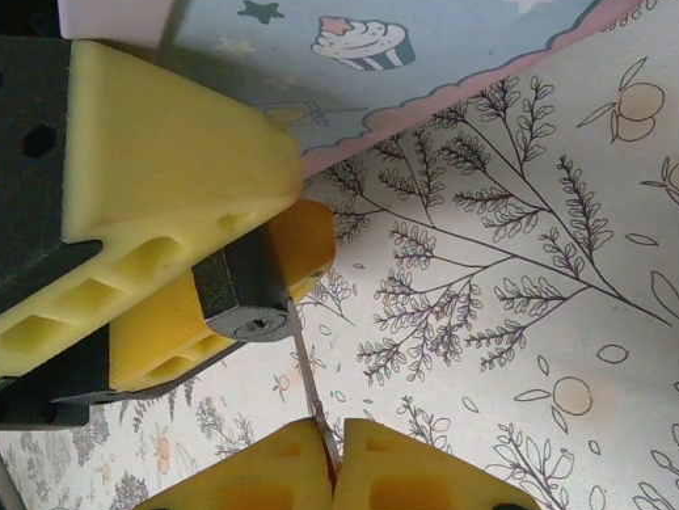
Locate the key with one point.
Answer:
[311, 391]

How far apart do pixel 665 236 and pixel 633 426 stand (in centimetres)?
4.2

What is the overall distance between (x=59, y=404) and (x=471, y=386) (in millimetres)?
106

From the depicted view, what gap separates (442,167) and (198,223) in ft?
0.30

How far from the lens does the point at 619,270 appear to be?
0.12 meters

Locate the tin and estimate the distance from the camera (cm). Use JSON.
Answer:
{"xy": [452, 19], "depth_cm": 8.6}

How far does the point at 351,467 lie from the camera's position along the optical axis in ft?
0.24

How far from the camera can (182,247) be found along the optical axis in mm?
86

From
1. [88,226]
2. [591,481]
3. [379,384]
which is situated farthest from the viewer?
[379,384]

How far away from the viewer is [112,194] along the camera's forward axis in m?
0.07

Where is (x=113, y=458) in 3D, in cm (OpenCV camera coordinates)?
(-13.7, 12.3, 30.4)

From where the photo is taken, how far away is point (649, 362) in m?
0.11

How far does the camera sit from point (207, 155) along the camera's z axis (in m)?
0.08

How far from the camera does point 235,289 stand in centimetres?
9.1

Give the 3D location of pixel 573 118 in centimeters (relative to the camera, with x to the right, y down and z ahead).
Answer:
(5.8, -3.4, 12.8)

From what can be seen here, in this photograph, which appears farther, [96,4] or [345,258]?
[345,258]

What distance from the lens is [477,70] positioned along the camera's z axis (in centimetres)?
10.1

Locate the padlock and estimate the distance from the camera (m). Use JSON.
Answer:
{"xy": [239, 296], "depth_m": 0.091}

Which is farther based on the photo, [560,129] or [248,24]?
[560,129]

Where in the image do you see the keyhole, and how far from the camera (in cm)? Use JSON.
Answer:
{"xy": [258, 324], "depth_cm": 10.0}

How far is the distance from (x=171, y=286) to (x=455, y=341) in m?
0.08
